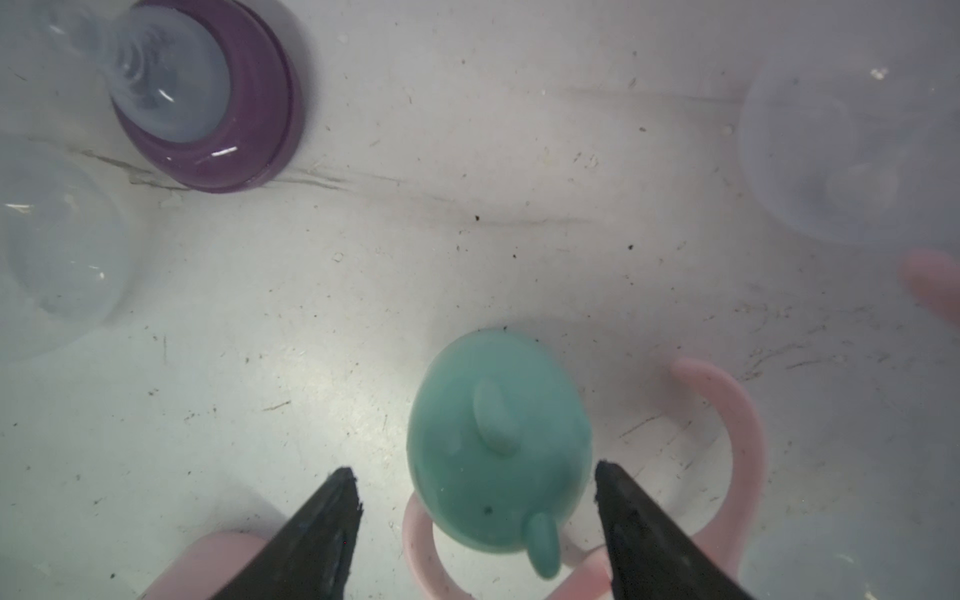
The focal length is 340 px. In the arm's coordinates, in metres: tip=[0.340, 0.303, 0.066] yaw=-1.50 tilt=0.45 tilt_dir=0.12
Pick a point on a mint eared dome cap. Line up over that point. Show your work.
Mint eared dome cap: pixel (499, 441)
Going straight down, the gripper lands at: (476, 485)
Error right in the image ≈ 0.006 m
Error up in the image ≈ 0.014 m
Image right, in the arm's axes = (cos(yaw), sin(yaw)) = (cos(-1.50), sin(-1.50)) = (0.071, -0.997)
Image up, in the arm's axes = (-sin(yaw), cos(yaw)) = (0.997, 0.071)
Move = error right × image right + error up × image up = 0.006 × (0.071, -0.997) + 0.014 × (0.997, 0.071) = (0.014, -0.005) m
New position = tip + move = (0.340, 0.303) + (0.014, -0.005) = (0.354, 0.298) m
Length of the move = √(0.014² + (-0.005)²) = 0.015 m
Lined up before moving (within 0.02 m)? 0.015 < 0.02, so yes
